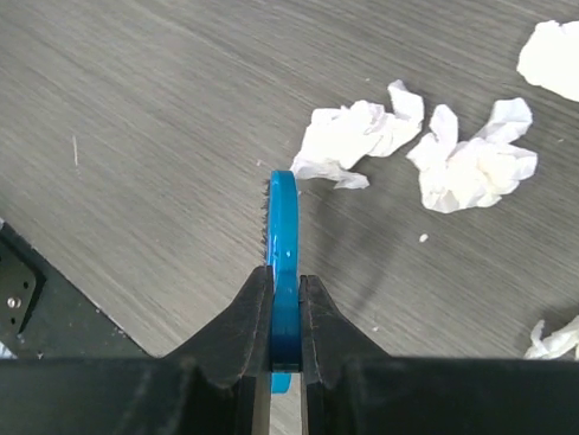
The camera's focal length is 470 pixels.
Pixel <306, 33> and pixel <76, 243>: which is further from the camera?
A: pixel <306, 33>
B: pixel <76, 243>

B

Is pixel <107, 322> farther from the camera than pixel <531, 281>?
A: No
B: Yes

B

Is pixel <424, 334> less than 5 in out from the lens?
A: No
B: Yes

A

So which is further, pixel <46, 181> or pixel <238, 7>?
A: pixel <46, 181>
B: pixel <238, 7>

A

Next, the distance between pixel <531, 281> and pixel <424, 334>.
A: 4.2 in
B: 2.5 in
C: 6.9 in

B

